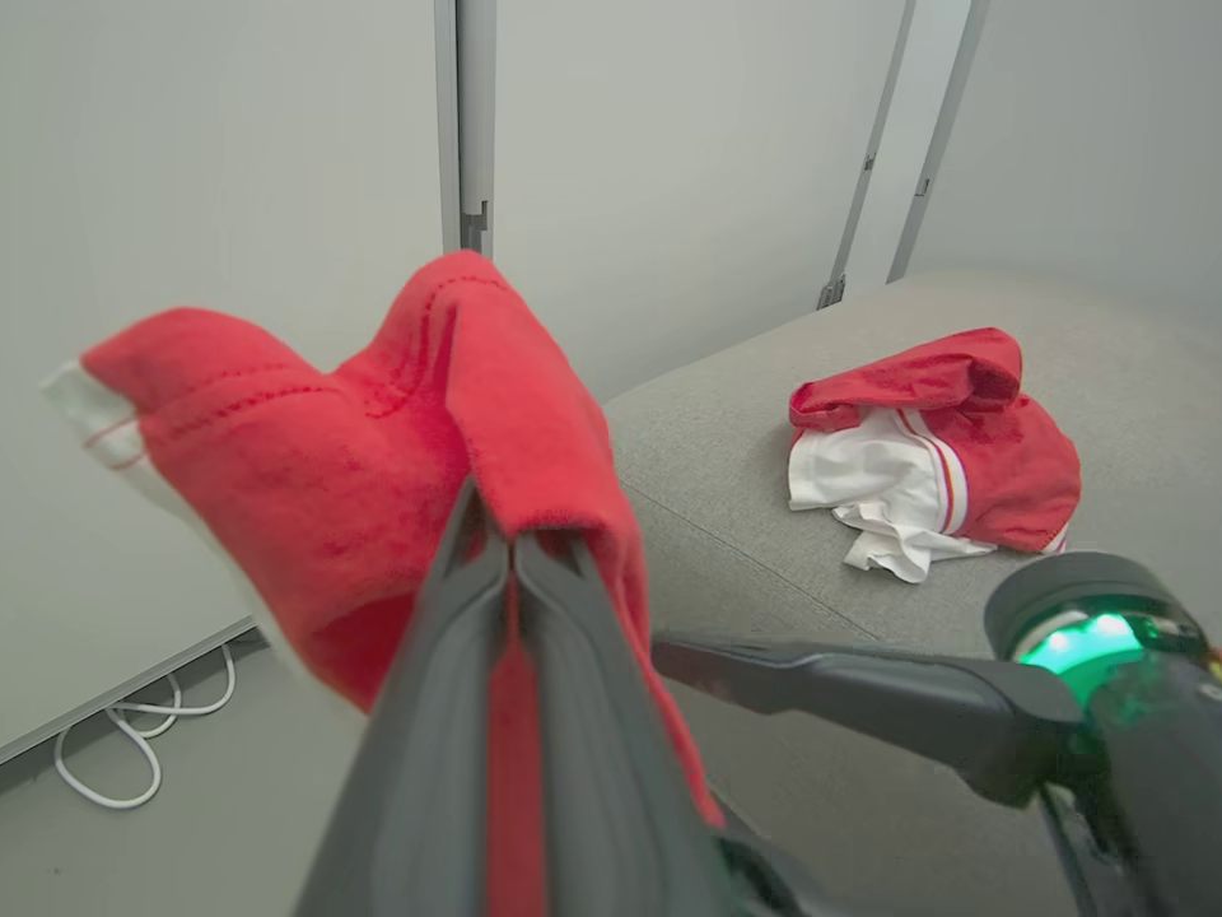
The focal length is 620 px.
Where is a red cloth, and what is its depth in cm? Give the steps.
Location: (948, 380)
Edge pixels: (874, 362), (1077, 503)
Size in the image = √((1077 - 874)² + (503 - 362)²) = 247 px
Real size ≈ 16.7 cm
Distance from the camera = focal length × real size / size in the image = 620 × 16.7 / 247 = 41.9 cm
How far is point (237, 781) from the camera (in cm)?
63.9
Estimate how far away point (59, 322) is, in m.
0.48
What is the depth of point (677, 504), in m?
0.50
